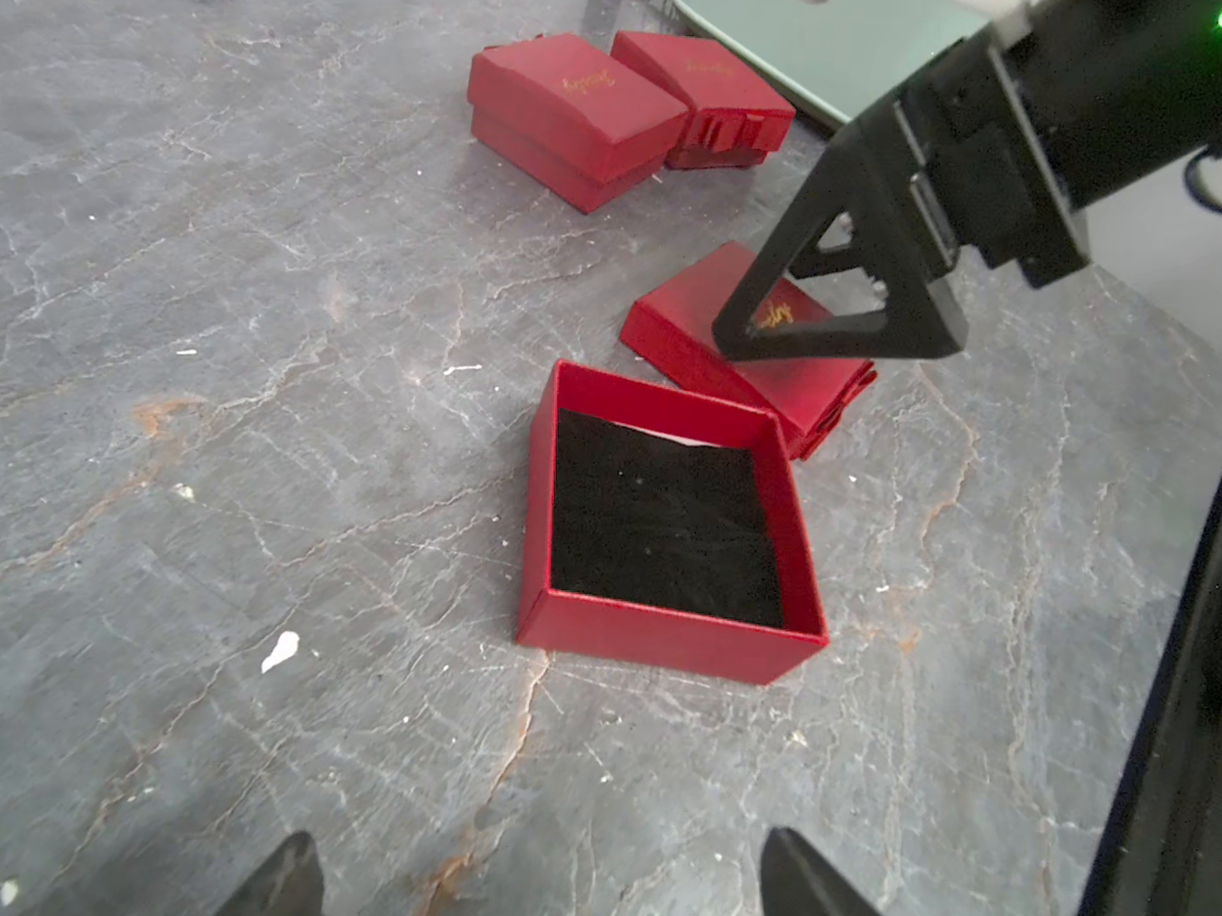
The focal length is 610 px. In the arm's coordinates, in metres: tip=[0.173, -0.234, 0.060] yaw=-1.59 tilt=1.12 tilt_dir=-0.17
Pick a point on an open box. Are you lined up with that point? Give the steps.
Open box: pixel (669, 522)
Spot straight below the gripper: (467, 891)
Gap right in the image: about 0.059 m
Gap up in the image: about 0.100 m
Image right, in the arm's axes = (cos(yaw), sin(yaw)) = (cos(-1.59), sin(-1.59)) = (-0.019, -1.000)
Image up, in the arm's axes = (-sin(yaw), cos(yaw)) = (1.000, -0.019)
Move = gap right * image right + gap up * image up = 0.059 * (-0.019, -1.000) + 0.100 * (1.000, -0.019) = (0.099, -0.061) m
Goal = tip + move = (0.173, -0.234) + (0.099, -0.061) = (0.272, -0.295) m
Distance to move = sqrt(0.099^2 + (-0.061)^2) = 0.116 m
Lined up (within 0.02 m)? 0.116 >= 0.02, so no
